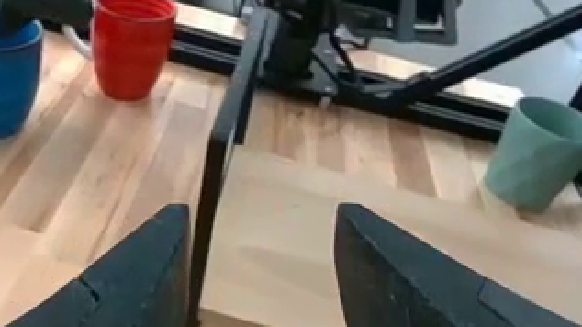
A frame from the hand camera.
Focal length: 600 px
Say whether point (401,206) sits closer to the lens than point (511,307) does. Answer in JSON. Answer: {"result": false}
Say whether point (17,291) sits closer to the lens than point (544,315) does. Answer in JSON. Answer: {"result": false}
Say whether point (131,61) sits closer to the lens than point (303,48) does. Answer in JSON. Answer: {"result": true}
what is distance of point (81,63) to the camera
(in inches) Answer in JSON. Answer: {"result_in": 26.8}
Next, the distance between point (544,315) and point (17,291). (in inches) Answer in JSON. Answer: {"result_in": 16.5}
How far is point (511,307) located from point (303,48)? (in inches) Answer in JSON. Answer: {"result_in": 26.7}
